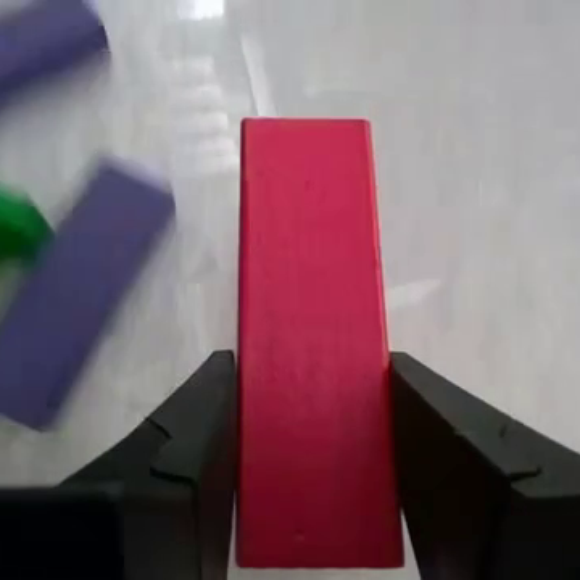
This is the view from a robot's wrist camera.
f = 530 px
Lowering the maximum range of a depth filter until one of the purple block near (39, 345) or the long red bar-shaped block near (319, 505) is dropped, which goes first?
Options: the purple block | the long red bar-shaped block
the purple block

If objects were handed over in order from the top of the image to the bottom, which of the purple block near (39, 345) or the long red bar-shaped block near (319, 505) would be handed over last?
Options: the purple block | the long red bar-shaped block
the long red bar-shaped block

Is the purple block near (39, 345) more or less of a hazard to an arm working on the left side of the view than to one on the right?
Options: more | less
more

If this photo were flipped upside down, would the purple block near (39, 345) appear below the long red bar-shaped block near (319, 505)?
Options: yes | no
yes

Placing cropped thumbnails of the purple block near (39, 345) and the long red bar-shaped block near (319, 505) side by side in their original left-to-right order, which would be at the left end, the long red bar-shaped block near (319, 505) or the purple block near (39, 345)?
Options: the long red bar-shaped block | the purple block
the purple block

